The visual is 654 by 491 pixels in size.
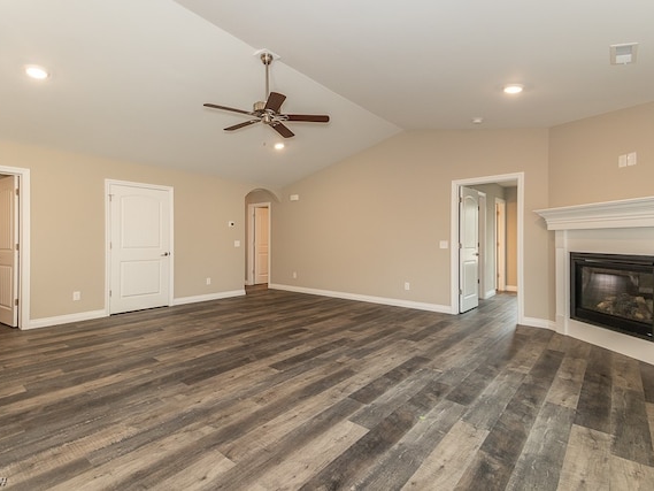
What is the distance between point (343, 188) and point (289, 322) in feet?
10.2

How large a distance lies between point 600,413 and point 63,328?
572cm

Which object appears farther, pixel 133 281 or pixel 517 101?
pixel 133 281

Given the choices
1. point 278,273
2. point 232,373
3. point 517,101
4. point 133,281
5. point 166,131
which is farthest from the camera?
point 278,273

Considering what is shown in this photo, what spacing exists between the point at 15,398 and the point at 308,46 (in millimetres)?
3675

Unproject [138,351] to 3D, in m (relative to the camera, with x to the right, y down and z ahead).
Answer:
(-2.00, 1.12, 3.59)

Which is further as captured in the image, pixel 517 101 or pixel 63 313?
pixel 63 313

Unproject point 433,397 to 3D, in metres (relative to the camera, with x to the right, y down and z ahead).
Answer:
(0.80, 1.15, 2.66)

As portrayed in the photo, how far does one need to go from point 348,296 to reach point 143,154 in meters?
4.36

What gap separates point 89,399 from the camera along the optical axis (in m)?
2.50

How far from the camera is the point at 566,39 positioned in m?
2.62

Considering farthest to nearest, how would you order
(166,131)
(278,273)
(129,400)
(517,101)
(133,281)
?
(278,273)
(133,281)
(166,131)
(517,101)
(129,400)

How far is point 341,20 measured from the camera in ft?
8.58

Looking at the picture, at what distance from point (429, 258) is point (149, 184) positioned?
4.80 metres

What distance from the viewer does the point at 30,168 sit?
4.40 m

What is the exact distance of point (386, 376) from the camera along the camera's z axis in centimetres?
303

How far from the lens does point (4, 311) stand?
467 centimetres

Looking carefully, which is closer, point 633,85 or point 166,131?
point 633,85

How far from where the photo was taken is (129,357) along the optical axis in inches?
134

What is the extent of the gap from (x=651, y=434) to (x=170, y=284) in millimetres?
6096

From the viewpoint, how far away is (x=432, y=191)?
576cm

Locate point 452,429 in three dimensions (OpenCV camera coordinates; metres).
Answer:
(0.79, 1.16, 2.22)

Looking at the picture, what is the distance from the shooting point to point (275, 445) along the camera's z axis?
200cm
